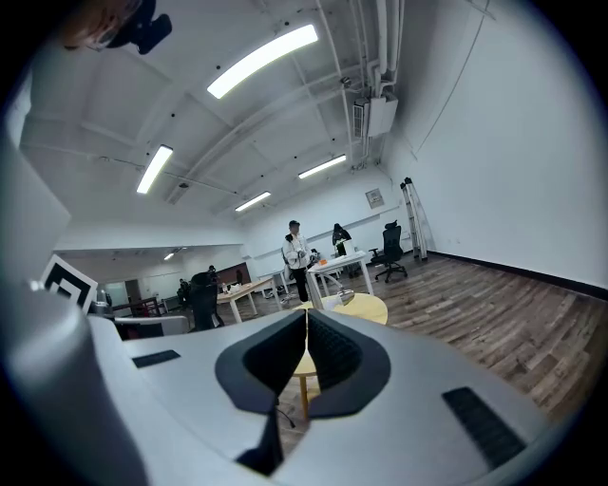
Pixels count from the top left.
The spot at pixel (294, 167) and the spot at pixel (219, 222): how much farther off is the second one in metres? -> 0.86 m
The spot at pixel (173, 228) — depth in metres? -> 3.09 m
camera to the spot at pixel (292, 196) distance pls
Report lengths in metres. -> 5.12 m
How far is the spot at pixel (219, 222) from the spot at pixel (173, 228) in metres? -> 1.74 m
